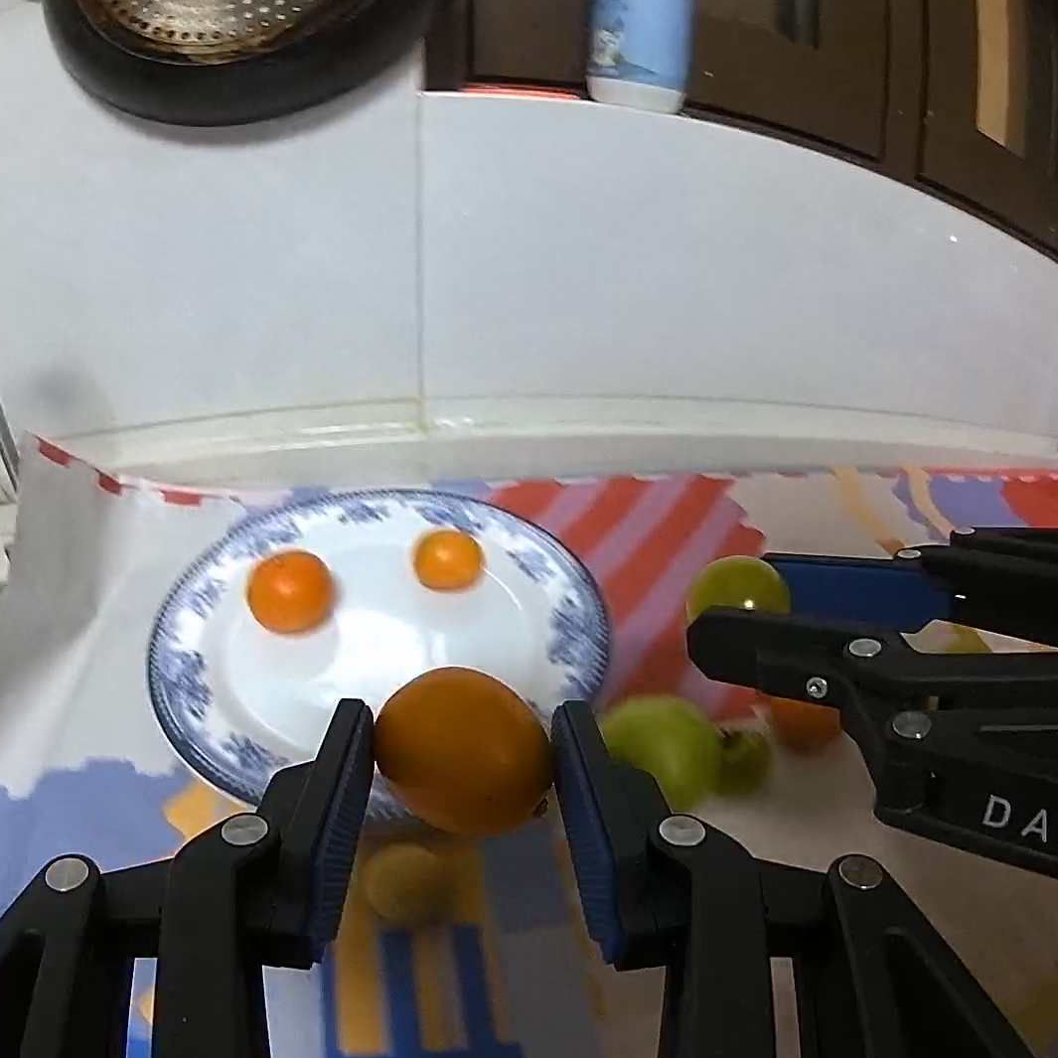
**To approach the blue-rimmed plate seen at (245, 700), should a gripper at the image's centre head right or left in the picture?**
Left.

**Which half, bottom or top, does the blue-rimmed plate seen at (245, 700) occupy after the frame is given a three-quarter turn clockwise?**
Bottom.

